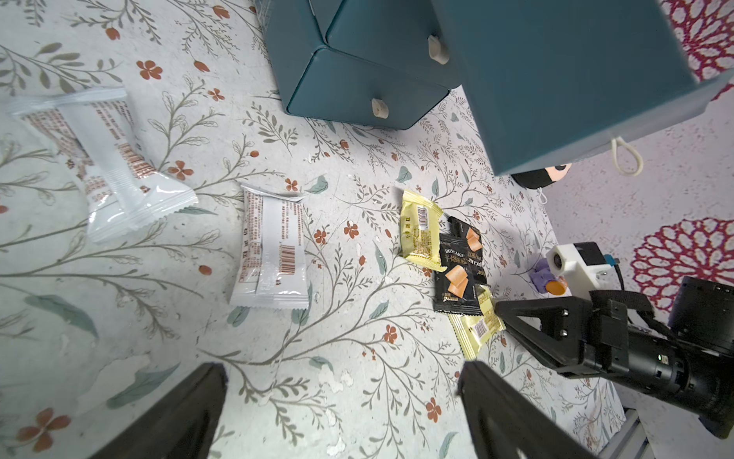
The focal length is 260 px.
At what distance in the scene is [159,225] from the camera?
0.508 feet

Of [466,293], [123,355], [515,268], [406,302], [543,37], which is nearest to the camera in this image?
[543,37]

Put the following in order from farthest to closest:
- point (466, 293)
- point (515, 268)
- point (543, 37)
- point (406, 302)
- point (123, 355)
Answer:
point (515, 268) > point (466, 293) > point (406, 302) > point (123, 355) > point (543, 37)

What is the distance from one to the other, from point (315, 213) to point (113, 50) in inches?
6.94

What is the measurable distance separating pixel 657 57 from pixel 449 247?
0.777ft

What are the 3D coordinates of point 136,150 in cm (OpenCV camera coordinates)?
(-13.9, -4.5, 14.9)

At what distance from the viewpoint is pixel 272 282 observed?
174 mm

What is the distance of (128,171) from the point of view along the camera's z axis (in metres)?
0.135

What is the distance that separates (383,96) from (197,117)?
17.2 centimetres

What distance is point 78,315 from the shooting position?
4.76 inches

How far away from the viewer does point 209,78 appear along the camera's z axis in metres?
0.208

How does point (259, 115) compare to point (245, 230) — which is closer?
point (245, 230)

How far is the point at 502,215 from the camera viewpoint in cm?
47.2

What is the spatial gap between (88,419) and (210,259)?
8.8cm

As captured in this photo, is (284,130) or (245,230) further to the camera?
(284,130)

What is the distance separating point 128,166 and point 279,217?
89 millimetres

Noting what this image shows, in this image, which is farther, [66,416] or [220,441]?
[220,441]

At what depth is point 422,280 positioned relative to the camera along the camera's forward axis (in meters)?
0.286

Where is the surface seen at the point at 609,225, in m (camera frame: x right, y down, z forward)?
(0.492, -0.008, 0.572)

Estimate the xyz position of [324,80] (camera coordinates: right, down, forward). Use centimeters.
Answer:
(-3.8, -11.9, 22.2)

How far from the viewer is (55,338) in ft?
0.373

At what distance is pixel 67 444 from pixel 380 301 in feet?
0.650

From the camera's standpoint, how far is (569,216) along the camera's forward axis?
0.624 m
